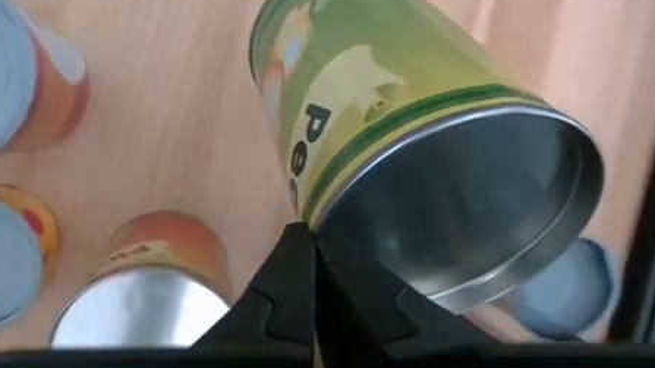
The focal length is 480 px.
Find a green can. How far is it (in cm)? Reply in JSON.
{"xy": [446, 173], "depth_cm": 12.5}
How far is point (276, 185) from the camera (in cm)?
25.5
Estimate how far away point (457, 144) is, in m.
0.121
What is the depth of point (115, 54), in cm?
23.8
